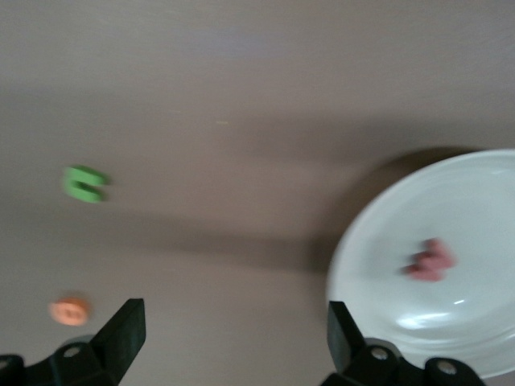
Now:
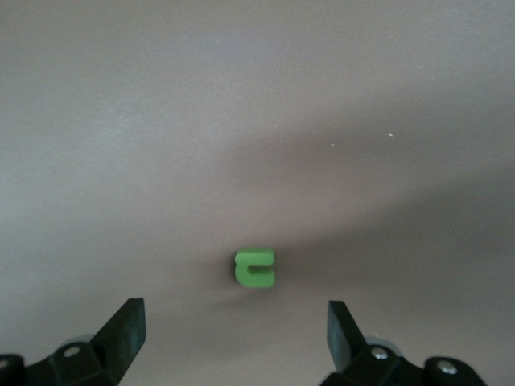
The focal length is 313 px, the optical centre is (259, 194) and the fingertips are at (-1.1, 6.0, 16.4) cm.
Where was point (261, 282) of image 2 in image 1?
[81, 196]
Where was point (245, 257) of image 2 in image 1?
[74, 172]
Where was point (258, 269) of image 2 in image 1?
[82, 185]
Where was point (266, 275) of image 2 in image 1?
[87, 192]
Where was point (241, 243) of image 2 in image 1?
[82, 161]
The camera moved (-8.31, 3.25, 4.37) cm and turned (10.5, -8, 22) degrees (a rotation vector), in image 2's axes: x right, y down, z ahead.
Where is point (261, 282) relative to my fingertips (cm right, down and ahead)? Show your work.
Match in image 1: (81, 196)
Lens distortion: small
Without the rotation = (81, 196) rotated by (-10.5, 8, -22) degrees = (153, 308)
Disparity in x = 153 − 261 = -108 px
Pixels from centre = 153 − 259 = -106 px
Depth = (focal length × move right − pixels from centre × move ahead) / disparity = (313 × (-8.31) − (-106) × 4.37) / (-108) = (-2601.03 − (-463.22)) / (-108) = -2137.81 / (-108) = 19.8 cm
Right of the camera = (x − centre x) × depth / focal length = (261 − 259) × 19.8 / 313 = 0.1 cm
Down from the camera = (y − centre y) × depth / focal length = (282 − 194) × 19.8 / 313 = 5.6 cm
From the fingertips = (right, down, depth) − fingertips = (0.1, 5.6, 19.8) − (-1.1, 6.0, 16.4) = (1.2, -0.4, 3.4) cm
Between the fingers? no
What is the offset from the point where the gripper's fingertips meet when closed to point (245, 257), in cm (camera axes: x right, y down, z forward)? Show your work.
Match in image 1: (74, 172)
Lens distortion: small
Without the rotation = (74, 172) rotated by (-10.5, 8, -22) degrees = (140, 288)
Disparity in x = 140 − 245 = -105 px
Pixels from centre = 140 − 259 = -119 px
Depth = (focal length × move right − pixels from centre × move ahead) / disparity = (313 × (-8.31) − (-119) × 4.37) / (-105) = (-2601.03 − (-520.03)) / (-105) = -2081 / (-105) = 19.8 cm
Right of the camera = (x − centre x) × depth / focal length = (245 − 259) × 19.8 / 313 = -0.9 cm
Down from the camera = (y − centre y) × depth / focal length = (257 − 194) × 19.8 / 313 = 4.0 cm
From the fingertips = (right, down, depth) − fingertips = (-0.9, 4.0, 19.8) − (-1.1, 6.0, 16.4) = (0.2, -2.0, 3.4) cm
Between the fingers? no
